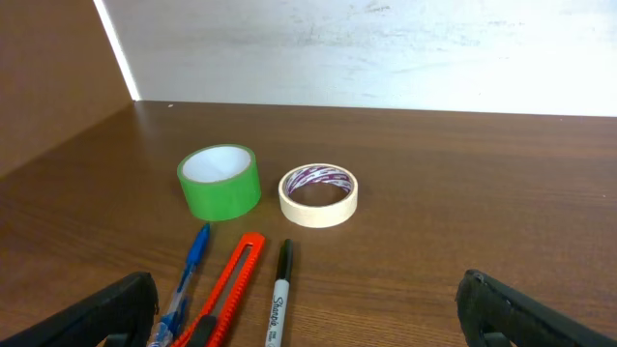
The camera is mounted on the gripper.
Along the viewing direction, how far away is the spot at [169, 308]?
about 25.7 cm
How much distance separates the camera from the spot at [190, 105]?
about 66.5 cm
how far away is the spot at [542, 124] from the camera in this shot
about 50.3 cm
Estimate depth: the spot at [601, 161].
about 40.4 cm
How far from the camera would you say the spot at [200, 274] is?
about 29.0 cm
